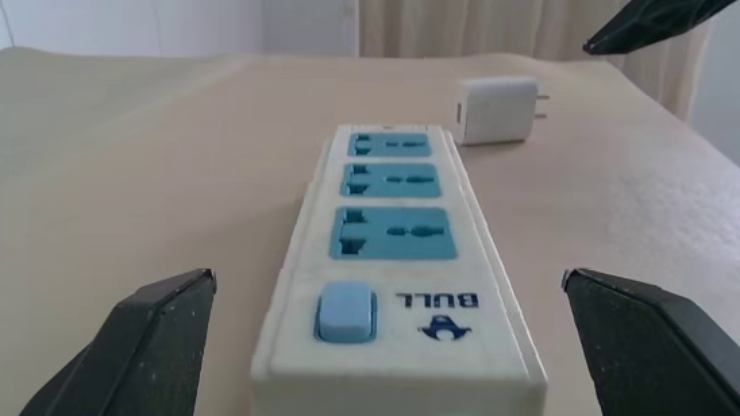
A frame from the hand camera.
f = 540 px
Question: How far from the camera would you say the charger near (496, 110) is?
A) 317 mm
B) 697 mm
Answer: A)

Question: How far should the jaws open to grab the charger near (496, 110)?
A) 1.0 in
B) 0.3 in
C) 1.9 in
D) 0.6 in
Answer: C)

